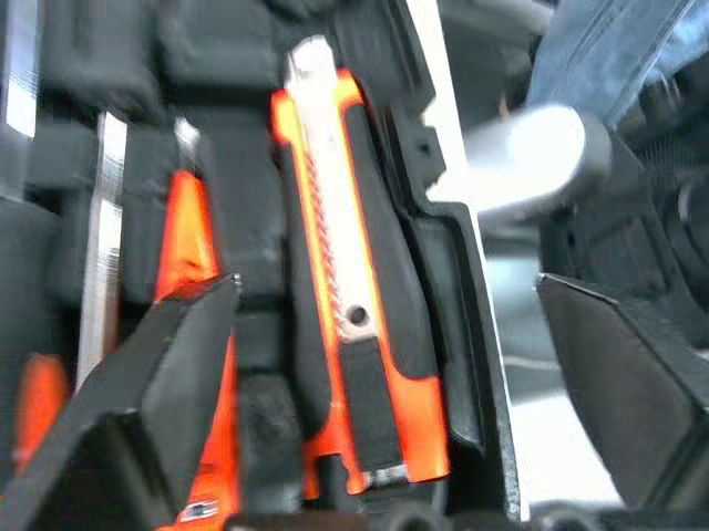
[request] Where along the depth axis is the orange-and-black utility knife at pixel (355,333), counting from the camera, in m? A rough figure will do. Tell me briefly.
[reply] Roughly 0.12 m.
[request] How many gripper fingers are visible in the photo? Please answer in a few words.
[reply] Two gripper fingers
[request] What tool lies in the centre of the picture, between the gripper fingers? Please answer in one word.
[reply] Knife
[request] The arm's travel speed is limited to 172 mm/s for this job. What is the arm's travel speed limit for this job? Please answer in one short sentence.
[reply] The arm's travel speed limit is 172 mm/s.
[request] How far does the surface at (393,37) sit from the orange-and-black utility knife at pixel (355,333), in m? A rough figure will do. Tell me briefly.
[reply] Just about 0.11 m.
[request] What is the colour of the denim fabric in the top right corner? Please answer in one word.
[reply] Blue
